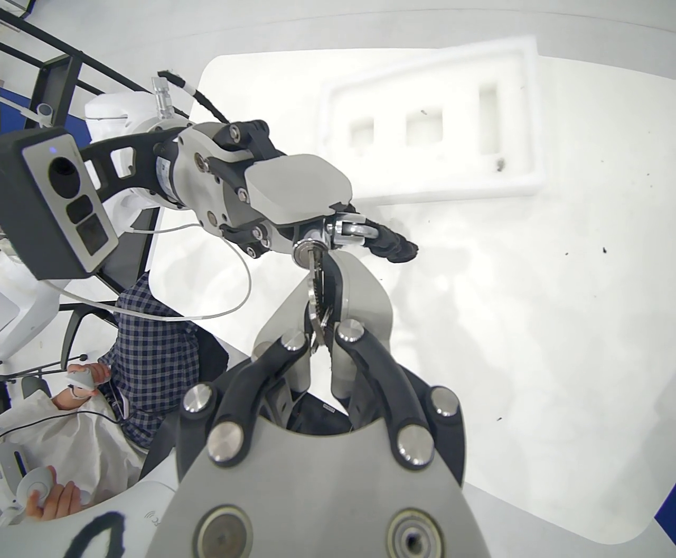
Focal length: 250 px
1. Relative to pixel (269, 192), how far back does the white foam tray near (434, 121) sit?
~23.4 cm.
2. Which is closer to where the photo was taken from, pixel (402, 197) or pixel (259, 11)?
Pixel (402, 197).
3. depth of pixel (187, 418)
~6.3 cm.
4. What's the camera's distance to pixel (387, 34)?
~96.7 cm.
